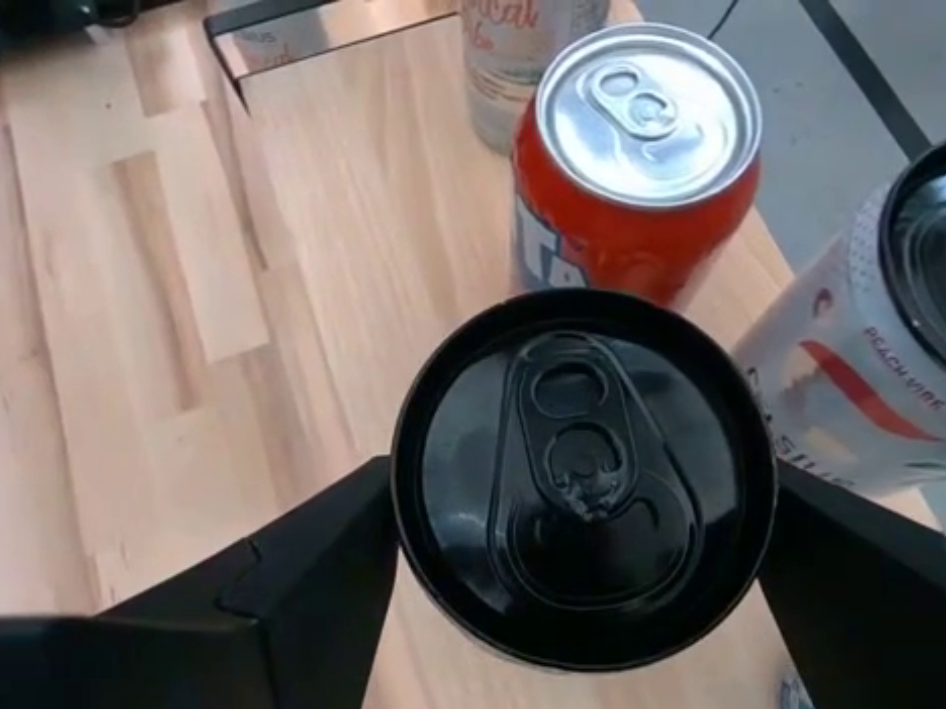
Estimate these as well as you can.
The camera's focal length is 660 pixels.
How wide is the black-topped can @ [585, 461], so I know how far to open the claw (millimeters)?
56 mm.

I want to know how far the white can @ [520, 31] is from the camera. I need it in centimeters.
22.7 cm.

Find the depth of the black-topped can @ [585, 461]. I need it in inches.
3.7 in.

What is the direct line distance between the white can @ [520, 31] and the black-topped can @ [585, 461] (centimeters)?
18.7 cm.

